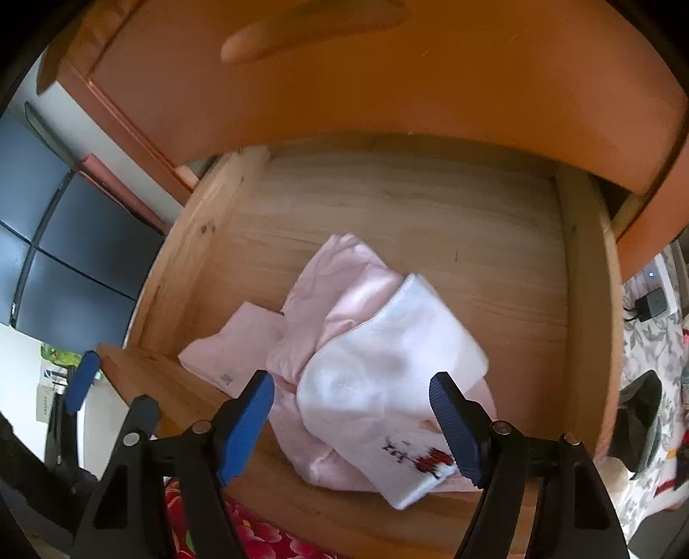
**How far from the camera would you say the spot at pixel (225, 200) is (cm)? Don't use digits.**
Twenty-six centimetres.

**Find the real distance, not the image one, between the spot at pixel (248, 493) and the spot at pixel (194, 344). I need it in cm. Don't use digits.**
Sixteen centimetres.

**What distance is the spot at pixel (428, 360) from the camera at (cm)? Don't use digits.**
Thirteen centimetres.

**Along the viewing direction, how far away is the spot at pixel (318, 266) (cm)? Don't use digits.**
Nineteen centimetres.

